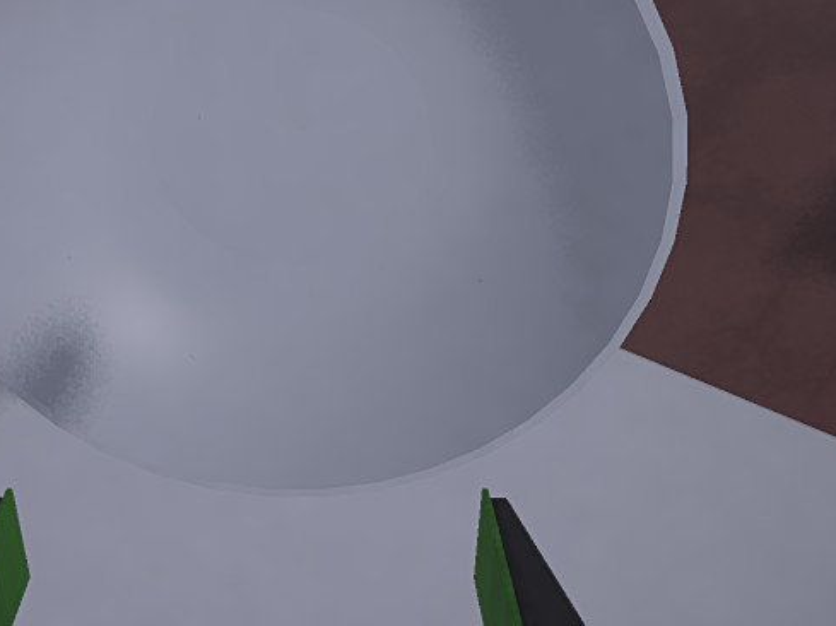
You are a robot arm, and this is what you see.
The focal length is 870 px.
the bowl at <288, 142> separation from fingertips	13 centimetres
